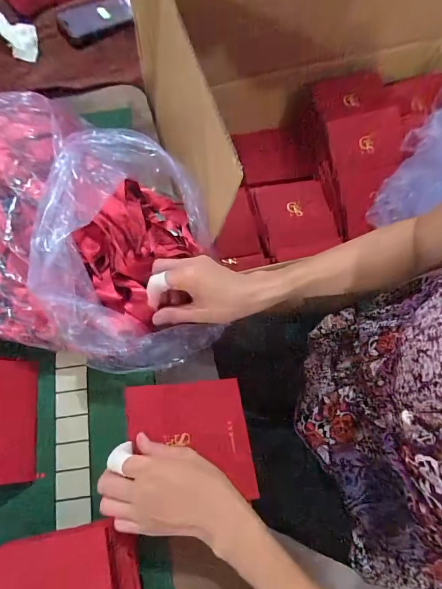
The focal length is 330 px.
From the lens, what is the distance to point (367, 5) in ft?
2.067

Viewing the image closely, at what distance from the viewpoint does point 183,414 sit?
14.65 inches

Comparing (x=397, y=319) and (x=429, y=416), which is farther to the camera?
(x=397, y=319)

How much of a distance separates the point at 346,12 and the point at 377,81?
0.551ft

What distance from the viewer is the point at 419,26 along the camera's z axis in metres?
0.685

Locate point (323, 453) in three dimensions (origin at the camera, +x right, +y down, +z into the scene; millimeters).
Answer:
(140, 232, 447)

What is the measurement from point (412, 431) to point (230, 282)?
227 millimetres

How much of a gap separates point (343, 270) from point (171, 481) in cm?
28.8

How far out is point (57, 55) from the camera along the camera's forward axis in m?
0.671

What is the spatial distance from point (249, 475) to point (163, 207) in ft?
1.251

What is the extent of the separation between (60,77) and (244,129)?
373 mm

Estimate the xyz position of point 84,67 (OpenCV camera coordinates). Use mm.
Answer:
(-257, -397, 664)

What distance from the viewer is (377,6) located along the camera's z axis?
2.092 ft

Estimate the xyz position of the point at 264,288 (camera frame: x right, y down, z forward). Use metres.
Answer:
(0.045, 0.002, 0.378)

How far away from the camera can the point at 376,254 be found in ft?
1.291

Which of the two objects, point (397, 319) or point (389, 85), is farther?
point (389, 85)

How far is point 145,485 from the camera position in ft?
0.894

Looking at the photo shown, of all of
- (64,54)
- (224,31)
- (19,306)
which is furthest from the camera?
(64,54)

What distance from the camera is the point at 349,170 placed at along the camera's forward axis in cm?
67.9

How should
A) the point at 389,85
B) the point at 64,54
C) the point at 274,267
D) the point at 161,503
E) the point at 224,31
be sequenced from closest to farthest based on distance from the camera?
the point at 161,503
the point at 274,267
the point at 224,31
the point at 64,54
the point at 389,85

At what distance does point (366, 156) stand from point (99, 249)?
0.531 meters

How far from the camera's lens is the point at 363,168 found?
2.223 ft

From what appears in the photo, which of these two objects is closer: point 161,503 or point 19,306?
point 161,503
